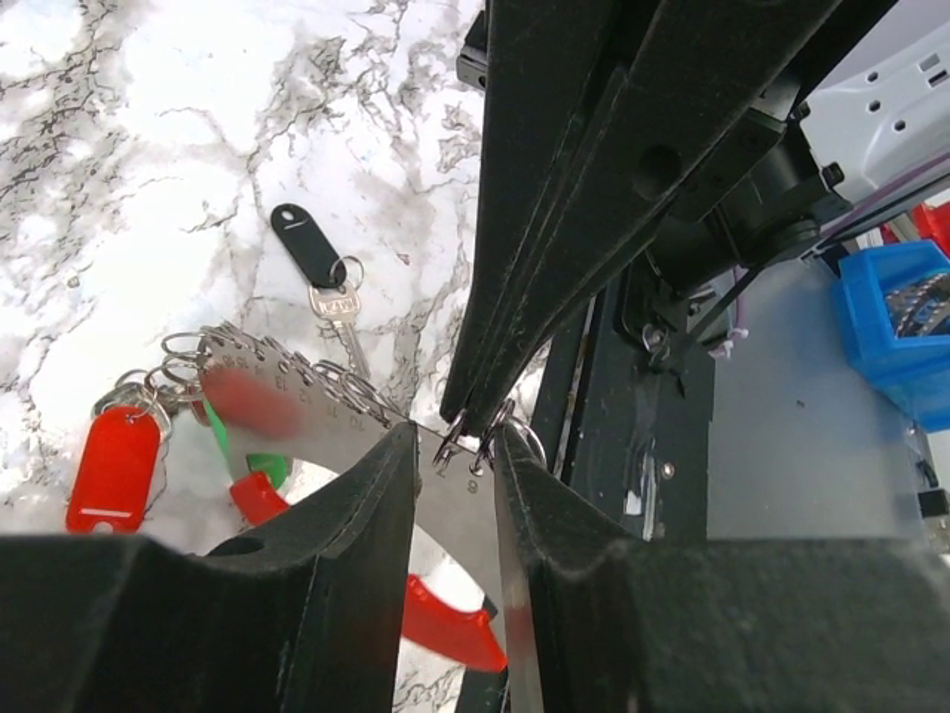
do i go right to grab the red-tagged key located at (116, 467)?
no
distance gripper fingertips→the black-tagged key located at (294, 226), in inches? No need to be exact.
7 in
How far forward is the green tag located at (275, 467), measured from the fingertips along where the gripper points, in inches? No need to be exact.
1 in
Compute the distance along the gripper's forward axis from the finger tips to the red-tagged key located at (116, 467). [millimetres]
17 mm
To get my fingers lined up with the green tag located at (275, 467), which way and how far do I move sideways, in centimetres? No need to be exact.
7 cm to the left
